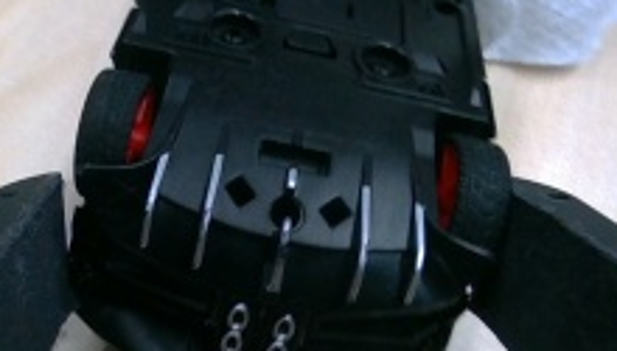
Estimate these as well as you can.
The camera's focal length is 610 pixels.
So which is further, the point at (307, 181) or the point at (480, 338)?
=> the point at (480, 338)
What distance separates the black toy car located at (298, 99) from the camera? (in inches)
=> It's 3.5in away.
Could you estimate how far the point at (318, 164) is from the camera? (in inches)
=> Roughly 3.3in from the viewpoint.
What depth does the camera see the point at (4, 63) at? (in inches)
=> It's 5.6in away.
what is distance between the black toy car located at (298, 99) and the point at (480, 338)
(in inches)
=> That's roughly 2.6in.
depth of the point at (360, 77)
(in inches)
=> The point at (360, 77) sits about 3.7in away.
